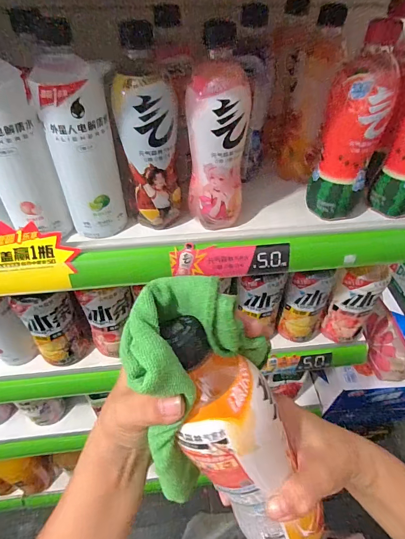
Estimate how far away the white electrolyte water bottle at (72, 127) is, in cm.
36.1
